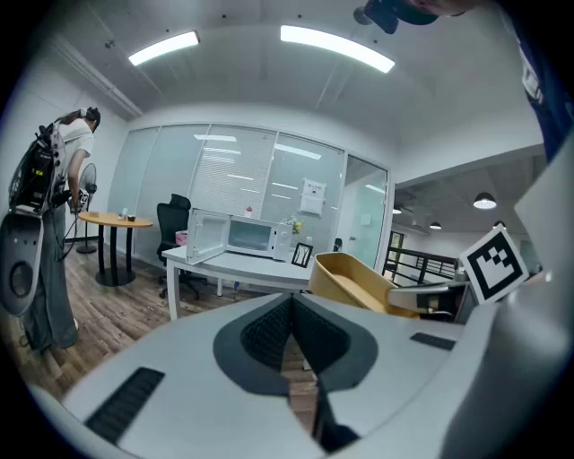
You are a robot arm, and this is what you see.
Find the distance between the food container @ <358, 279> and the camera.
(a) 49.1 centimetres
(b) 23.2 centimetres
(b)
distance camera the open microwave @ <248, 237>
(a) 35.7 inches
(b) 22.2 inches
(a)
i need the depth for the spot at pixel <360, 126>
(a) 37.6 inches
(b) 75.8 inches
(b)
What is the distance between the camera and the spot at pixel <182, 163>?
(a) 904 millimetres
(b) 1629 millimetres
(b)
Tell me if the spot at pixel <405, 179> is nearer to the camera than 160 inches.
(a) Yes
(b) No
(a)
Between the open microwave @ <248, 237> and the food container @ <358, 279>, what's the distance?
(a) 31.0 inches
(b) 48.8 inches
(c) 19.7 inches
(a)
